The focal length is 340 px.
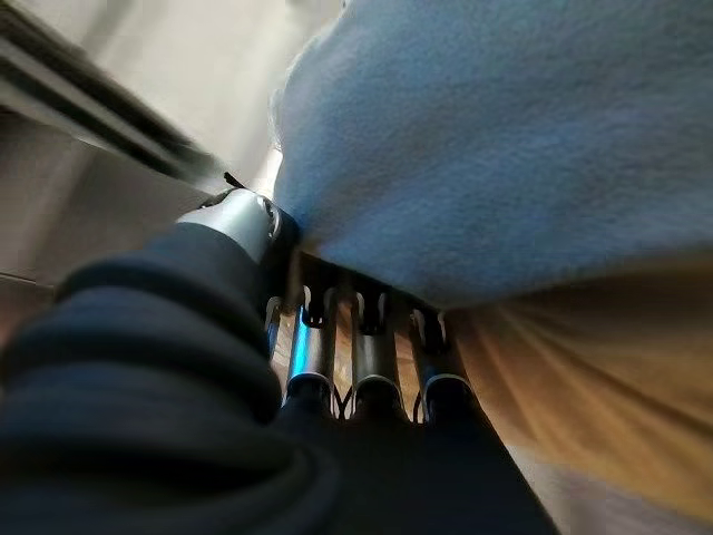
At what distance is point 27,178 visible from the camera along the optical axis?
0.45m

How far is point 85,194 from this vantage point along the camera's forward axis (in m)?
0.49

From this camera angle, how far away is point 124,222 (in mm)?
533

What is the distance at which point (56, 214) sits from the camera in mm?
478

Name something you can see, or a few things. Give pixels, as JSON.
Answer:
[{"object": "cushion", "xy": [501, 146]}]

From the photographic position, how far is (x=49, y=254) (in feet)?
1.59

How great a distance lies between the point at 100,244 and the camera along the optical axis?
0.52 m
